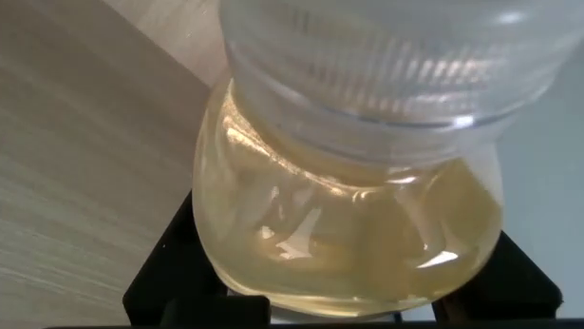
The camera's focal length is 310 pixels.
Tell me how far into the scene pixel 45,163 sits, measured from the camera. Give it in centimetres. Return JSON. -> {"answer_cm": 32.7}
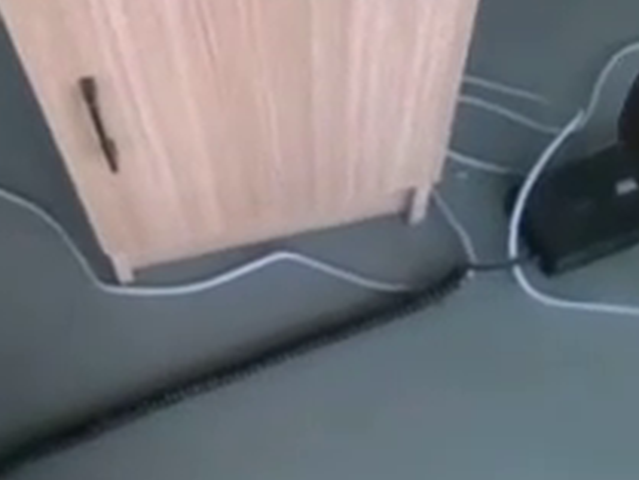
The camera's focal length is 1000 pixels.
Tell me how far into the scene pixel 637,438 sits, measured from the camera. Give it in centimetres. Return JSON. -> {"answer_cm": 104.0}
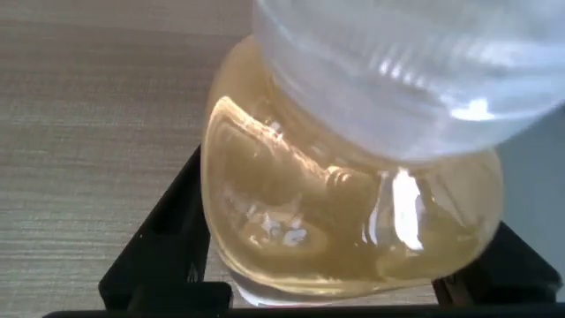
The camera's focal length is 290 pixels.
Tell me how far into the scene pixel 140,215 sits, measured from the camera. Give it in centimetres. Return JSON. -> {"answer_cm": 18.2}
